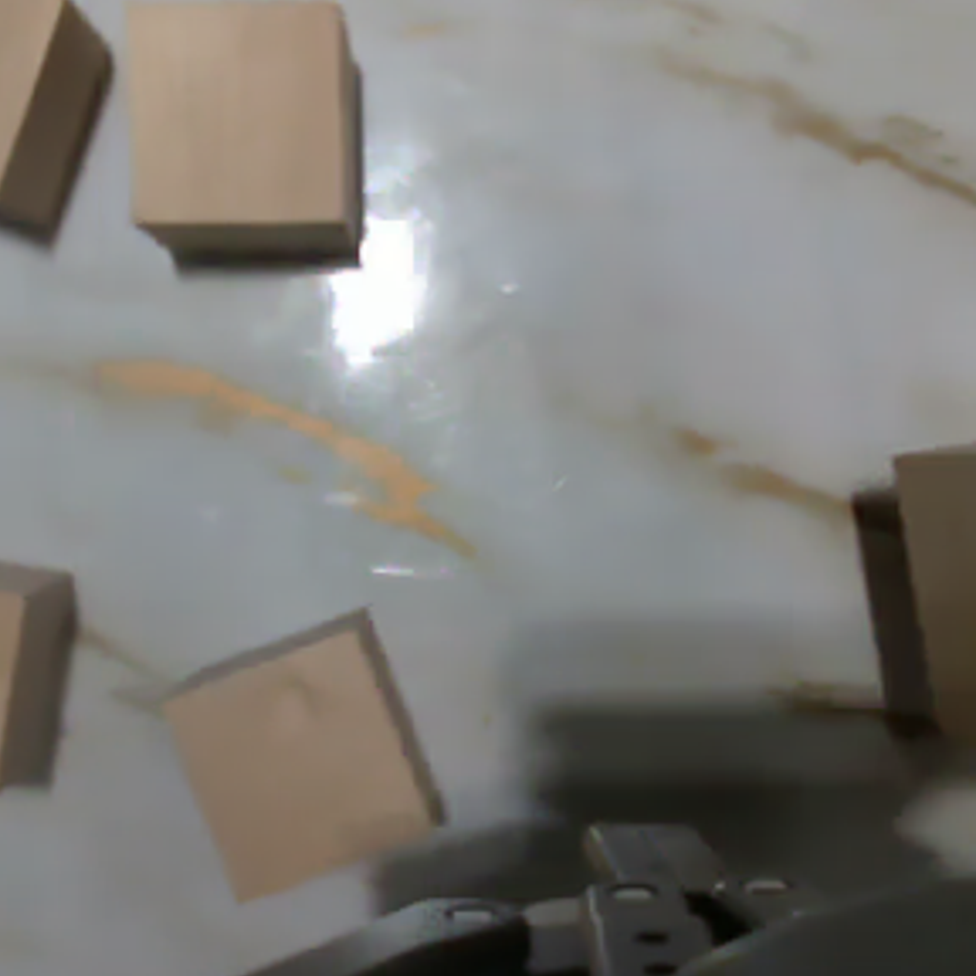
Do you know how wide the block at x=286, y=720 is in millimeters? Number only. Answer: 50
